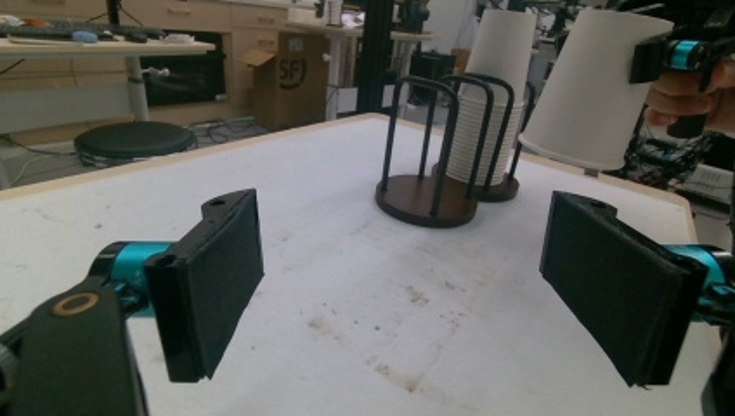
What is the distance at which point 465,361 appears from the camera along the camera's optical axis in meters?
0.220

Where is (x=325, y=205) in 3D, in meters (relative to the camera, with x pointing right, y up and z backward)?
(-0.043, 0.003, -0.381)

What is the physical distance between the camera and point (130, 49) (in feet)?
4.196

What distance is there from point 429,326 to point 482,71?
0.287m

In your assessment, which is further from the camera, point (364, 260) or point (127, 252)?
point (364, 260)

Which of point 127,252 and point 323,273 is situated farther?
point 323,273

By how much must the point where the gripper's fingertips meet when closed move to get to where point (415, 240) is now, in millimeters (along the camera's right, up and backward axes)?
(33, -21, -223)

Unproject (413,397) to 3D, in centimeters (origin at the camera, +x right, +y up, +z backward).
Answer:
(2.4, -9.9, -19.5)

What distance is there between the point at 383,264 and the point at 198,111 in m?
2.793

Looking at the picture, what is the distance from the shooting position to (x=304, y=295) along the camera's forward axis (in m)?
0.257

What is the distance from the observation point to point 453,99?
0.312 m

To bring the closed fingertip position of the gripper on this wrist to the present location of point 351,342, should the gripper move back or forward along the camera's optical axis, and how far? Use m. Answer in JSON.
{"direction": "forward", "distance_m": 0.111}

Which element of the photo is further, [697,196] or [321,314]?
[697,196]

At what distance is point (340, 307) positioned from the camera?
25.0 cm

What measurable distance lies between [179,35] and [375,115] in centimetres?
126.5

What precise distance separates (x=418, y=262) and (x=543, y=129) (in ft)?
0.446

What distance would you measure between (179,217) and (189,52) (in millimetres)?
1420

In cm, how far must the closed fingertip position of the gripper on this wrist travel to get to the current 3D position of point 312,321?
14.6

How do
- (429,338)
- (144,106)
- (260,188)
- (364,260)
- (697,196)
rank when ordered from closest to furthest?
(429,338) → (364,260) → (260,188) → (144,106) → (697,196)

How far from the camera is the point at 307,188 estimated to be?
1.355 ft

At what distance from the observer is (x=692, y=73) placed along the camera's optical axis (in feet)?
0.843

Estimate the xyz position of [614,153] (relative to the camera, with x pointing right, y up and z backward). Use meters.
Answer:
(0.163, 0.036, -0.248)

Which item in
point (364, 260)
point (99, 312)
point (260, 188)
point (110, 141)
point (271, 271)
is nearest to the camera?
point (99, 312)

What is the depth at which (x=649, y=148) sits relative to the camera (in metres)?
2.107

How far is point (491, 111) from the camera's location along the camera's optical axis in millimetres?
367

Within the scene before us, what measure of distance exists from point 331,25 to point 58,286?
2.519 meters

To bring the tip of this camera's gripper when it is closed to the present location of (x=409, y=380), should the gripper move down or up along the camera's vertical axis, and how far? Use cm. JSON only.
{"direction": "down", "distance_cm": 8.6}
